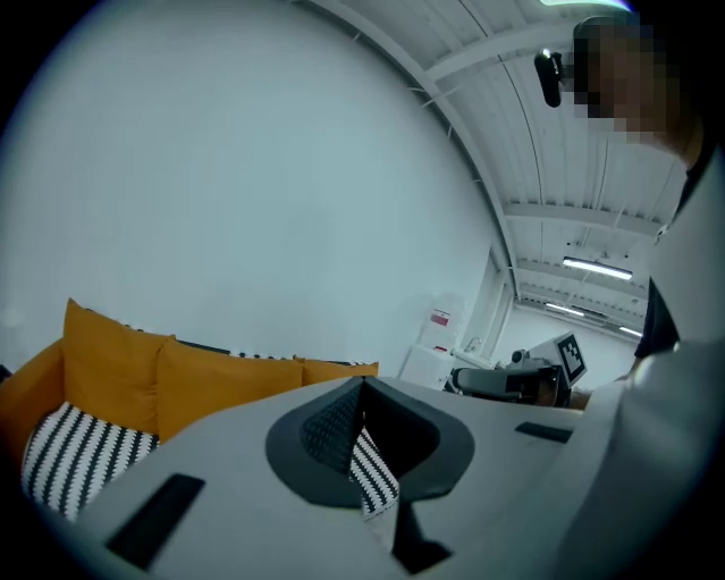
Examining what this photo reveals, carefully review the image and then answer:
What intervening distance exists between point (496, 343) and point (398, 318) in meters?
4.596

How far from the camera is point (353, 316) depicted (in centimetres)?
98.4

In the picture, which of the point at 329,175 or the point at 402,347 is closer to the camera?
the point at 329,175

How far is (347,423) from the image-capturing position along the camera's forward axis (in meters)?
0.079

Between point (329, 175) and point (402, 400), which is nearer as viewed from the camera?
point (402, 400)

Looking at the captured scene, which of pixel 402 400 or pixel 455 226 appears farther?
pixel 455 226

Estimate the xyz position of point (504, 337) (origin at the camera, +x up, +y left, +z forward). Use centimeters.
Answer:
(-144.9, -433.1, 427.2)

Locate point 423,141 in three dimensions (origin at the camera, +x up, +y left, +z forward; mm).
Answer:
(1141, -472, 1032)

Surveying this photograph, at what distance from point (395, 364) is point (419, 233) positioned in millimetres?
1047

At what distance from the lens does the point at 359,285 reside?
96.5 centimetres

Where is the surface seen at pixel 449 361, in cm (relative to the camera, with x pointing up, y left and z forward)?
(-56.1, -68.6, 120.5)

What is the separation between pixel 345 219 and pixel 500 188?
7.372 ft

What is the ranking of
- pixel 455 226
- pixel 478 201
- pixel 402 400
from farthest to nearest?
1. pixel 478 201
2. pixel 455 226
3. pixel 402 400

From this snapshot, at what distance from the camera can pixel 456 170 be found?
1.341 meters

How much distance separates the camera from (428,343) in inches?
51.02

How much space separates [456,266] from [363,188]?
48.90 inches

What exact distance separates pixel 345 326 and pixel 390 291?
1.247 ft

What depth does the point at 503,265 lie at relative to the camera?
303.1cm

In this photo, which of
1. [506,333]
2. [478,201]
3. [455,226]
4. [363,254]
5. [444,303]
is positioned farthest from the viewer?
[506,333]

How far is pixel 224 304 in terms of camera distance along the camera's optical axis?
0.591 m

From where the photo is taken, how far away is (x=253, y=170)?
544mm

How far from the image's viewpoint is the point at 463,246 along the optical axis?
1.624 meters

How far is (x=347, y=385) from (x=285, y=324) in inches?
30.17
